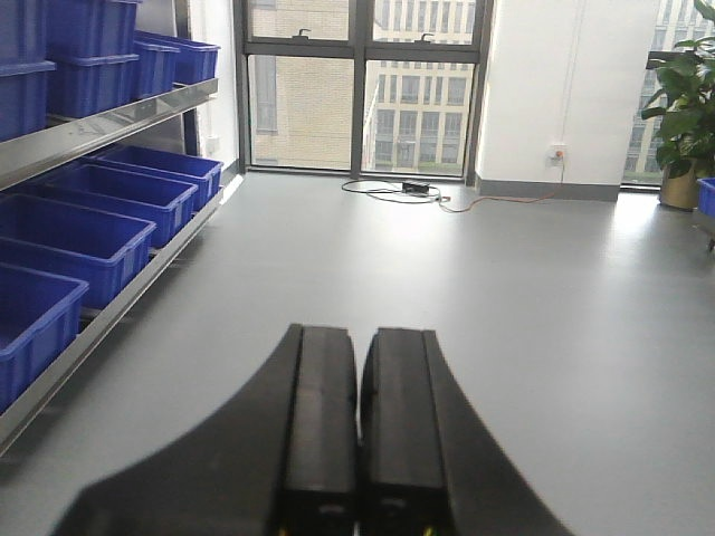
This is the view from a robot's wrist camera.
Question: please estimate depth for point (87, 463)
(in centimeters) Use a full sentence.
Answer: The distance from the camera to point (87, 463) is 127 cm.

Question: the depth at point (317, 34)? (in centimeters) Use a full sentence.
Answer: Seen from the camera, point (317, 34) lies at a depth of 372 cm.

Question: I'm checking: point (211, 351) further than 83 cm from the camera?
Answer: Yes.

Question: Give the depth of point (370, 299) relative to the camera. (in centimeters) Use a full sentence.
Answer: Point (370, 299) is at a depth of 212 cm.

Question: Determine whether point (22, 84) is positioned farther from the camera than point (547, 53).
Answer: No.

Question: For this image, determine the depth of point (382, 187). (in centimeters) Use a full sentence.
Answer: The camera is separated from point (382, 187) by 372 cm.

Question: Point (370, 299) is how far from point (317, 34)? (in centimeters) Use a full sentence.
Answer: The distance of point (317, 34) from point (370, 299) is about 230 cm.

